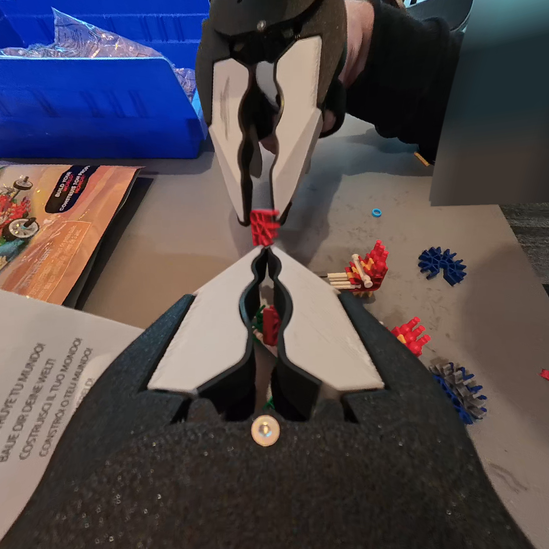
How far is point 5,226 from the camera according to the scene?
0.232 meters

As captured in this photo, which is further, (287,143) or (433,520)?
(287,143)

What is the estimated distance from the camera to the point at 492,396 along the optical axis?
0.573 ft

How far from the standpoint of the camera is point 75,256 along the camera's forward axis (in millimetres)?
202

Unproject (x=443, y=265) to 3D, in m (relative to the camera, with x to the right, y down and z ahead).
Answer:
(0.151, -0.008, 0.222)

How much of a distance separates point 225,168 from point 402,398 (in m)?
0.148

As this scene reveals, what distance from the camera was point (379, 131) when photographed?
270 mm

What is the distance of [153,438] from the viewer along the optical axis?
5.0 centimetres

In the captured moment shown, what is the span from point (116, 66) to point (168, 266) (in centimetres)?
17.5

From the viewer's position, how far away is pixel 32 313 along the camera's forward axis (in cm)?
6.8

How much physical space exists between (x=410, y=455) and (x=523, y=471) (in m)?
0.185

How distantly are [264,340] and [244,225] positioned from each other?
0.072 metres

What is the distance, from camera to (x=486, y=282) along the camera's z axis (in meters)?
0.219

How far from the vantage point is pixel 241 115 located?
149 mm

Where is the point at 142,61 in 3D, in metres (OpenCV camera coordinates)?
(-0.111, -0.179, 0.203)

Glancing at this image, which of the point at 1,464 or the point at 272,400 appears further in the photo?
the point at 272,400

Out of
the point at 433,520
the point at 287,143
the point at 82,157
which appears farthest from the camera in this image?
the point at 82,157

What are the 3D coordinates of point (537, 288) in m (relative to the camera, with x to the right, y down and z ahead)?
(0.227, 0.012, 0.217)

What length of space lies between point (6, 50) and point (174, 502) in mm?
489

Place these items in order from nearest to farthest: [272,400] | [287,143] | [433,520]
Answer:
[433,520] < [287,143] < [272,400]

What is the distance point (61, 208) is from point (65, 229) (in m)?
0.041

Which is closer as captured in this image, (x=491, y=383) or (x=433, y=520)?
(x=433, y=520)

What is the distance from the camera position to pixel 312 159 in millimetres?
300
